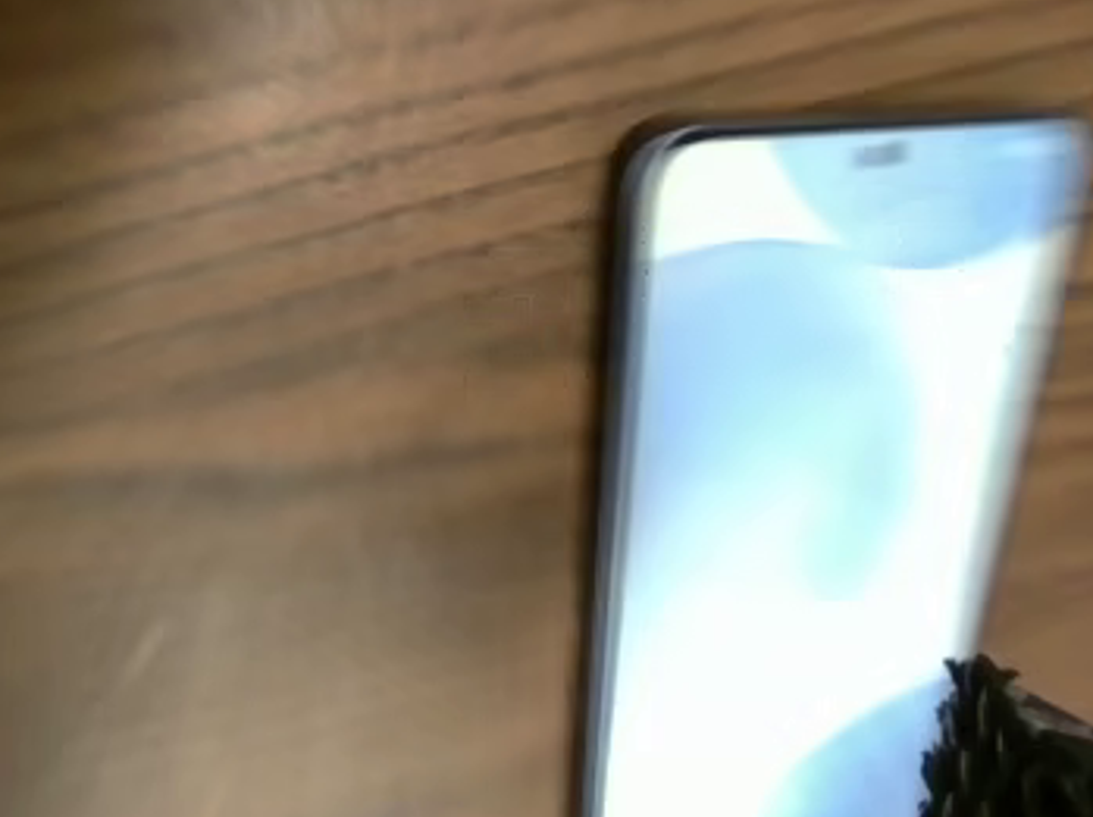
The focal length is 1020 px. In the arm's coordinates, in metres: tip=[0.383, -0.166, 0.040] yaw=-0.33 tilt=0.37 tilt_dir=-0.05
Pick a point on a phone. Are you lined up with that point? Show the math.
Phone: pixel (844, 251)
Spot straight below the gripper: (337, 499)
Offset right in the picture ≈ 0.071 m
Offset up in the picture ≈ 0.032 m
Picture right, in the arm's axes = (cos(yaw), sin(yaw)) = (cos(-0.33), sin(-0.33)) = (0.946, -0.324)
Picture up, in the arm's axes = (-sin(yaw), cos(yaw)) = (0.324, 0.946)
Move = offset right × picture right + offset up × picture up = 0.071 × (0.946, -0.324) + 0.032 × (0.324, 0.946) = (0.078, 0.007) m
Goal = tip + move = (0.383, -0.166) + (0.078, 0.007) = (0.461, -0.159) m
Distance to move = √(0.078² + 0.007²) = 0.078 m
Lined up (within 0.02 m)? 0.078 ≥ 0.02, so no
